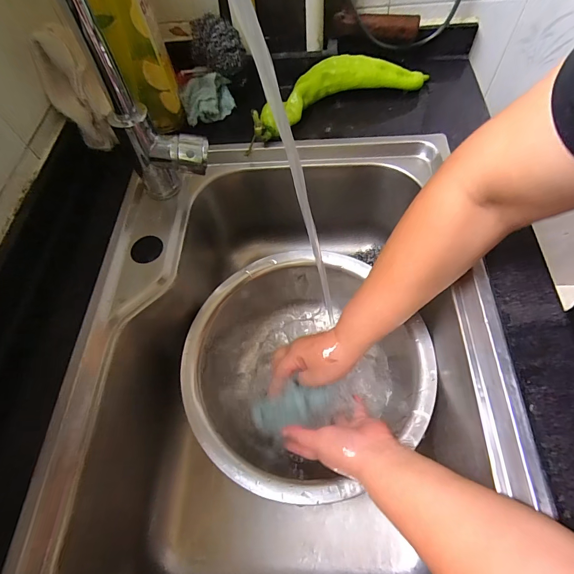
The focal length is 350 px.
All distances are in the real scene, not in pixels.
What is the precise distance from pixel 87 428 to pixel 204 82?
0.48 metres

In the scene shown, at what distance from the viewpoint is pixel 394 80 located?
1.626 ft

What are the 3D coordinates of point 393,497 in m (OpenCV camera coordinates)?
(0.090, 0.179, 0.296)

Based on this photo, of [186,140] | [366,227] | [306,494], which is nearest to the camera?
[306,494]

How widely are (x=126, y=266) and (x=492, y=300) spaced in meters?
0.40

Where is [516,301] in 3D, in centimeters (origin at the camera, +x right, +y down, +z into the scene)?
(23.3, 1.5, 35.3)

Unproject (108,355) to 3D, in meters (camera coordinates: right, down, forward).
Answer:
(-0.194, 0.074, 0.378)

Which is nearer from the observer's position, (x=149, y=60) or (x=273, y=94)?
(x=273, y=94)

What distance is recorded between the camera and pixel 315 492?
367mm

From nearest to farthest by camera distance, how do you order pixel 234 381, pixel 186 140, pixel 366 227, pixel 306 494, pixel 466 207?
pixel 466 207 → pixel 306 494 → pixel 186 140 → pixel 234 381 → pixel 366 227

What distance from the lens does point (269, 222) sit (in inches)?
22.35

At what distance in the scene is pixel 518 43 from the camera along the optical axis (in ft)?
1.81

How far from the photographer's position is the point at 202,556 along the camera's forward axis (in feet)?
1.34

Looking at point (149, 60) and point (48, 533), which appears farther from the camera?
point (149, 60)

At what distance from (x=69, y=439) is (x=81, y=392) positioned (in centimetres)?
4.4

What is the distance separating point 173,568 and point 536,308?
48.2cm

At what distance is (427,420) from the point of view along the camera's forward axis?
1.248 ft

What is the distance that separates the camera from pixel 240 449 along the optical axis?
1.441 feet

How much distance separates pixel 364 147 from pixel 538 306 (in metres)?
0.29

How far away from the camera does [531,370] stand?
32.0 cm

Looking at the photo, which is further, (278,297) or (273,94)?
(278,297)

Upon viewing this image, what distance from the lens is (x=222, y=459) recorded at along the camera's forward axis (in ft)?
1.26

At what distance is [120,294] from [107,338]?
0.174 feet
